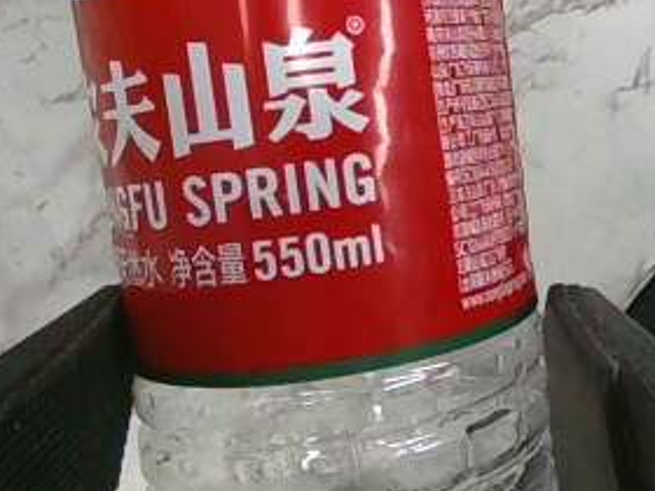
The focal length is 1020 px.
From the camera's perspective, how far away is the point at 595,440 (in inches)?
4.59

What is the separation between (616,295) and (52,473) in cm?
31.5

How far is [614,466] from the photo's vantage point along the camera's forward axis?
0.11m

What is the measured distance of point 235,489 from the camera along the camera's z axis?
0.13 m

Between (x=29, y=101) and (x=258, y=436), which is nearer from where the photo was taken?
(x=258, y=436)

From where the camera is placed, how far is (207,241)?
12.3 centimetres

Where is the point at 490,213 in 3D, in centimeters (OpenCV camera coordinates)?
(2.1, -0.4, 12.8)

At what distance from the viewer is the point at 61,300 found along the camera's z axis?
31.5 centimetres

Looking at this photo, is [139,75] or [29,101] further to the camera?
[29,101]

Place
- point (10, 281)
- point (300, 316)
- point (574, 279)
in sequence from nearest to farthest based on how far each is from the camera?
point (300, 316)
point (10, 281)
point (574, 279)

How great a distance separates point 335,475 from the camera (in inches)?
4.87

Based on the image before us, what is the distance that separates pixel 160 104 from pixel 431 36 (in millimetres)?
34

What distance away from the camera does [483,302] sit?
12.7 centimetres

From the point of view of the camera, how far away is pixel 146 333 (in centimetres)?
13.3

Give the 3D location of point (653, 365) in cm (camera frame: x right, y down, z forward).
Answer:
(3.5, 1.3, 10.7)

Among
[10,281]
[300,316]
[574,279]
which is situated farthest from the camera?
[574,279]

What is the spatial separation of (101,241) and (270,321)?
21.0cm

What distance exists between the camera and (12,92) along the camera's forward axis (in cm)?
31.4

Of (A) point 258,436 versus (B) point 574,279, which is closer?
(A) point 258,436

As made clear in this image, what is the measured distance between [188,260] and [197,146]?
14 millimetres

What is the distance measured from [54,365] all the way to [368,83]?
0.05m

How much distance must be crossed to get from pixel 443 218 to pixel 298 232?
0.02m

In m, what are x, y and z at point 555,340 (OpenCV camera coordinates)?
(0.032, 0.013, 0.140)
